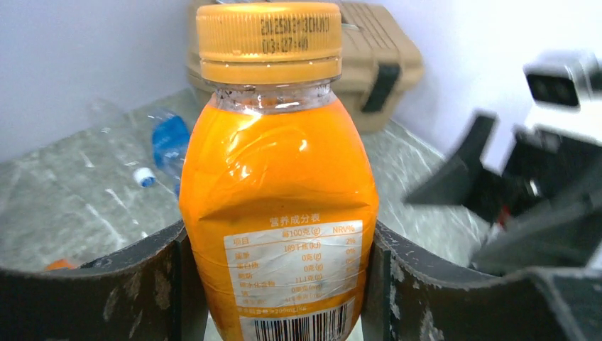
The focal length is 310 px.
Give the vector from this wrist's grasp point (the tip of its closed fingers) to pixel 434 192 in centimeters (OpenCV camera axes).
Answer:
(13.7, 0.2, 15.0)

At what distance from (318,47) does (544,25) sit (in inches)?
25.77

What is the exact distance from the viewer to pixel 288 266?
87mm

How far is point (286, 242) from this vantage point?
8.4cm

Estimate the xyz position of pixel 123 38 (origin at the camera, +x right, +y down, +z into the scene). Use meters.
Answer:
(-0.328, -0.249, 0.562)

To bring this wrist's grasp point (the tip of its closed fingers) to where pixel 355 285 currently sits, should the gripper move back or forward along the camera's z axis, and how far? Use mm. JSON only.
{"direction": "back", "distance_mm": 50}

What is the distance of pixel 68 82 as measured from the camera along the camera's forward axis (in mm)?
541

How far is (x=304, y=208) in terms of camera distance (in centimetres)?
8.2

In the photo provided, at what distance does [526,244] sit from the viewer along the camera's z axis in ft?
0.70

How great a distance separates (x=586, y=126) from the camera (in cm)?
24.2

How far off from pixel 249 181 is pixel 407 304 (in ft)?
0.15

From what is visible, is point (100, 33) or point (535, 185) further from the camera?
point (100, 33)

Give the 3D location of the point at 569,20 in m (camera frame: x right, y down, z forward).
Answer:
(0.446, -0.252, 0.503)

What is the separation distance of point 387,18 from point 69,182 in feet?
2.29

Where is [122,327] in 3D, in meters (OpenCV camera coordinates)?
(-0.038, 0.034, 0.065)

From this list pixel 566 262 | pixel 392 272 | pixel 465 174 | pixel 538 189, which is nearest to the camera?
pixel 392 272

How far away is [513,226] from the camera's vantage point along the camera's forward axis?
217 mm

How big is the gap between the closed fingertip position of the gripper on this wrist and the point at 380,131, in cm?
64.4

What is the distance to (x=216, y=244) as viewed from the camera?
0.275 ft

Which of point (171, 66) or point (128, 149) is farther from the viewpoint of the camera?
point (171, 66)

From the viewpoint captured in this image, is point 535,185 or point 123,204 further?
point 123,204

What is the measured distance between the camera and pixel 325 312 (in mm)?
96

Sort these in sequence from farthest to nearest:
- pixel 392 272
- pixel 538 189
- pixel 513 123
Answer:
pixel 513 123
pixel 538 189
pixel 392 272

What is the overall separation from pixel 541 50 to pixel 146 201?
2.475 ft

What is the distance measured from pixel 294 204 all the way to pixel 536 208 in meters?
0.28

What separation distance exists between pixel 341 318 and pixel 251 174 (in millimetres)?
60

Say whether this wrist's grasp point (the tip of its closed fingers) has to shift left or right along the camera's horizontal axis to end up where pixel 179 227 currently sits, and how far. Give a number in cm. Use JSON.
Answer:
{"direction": "left", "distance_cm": 3.6}
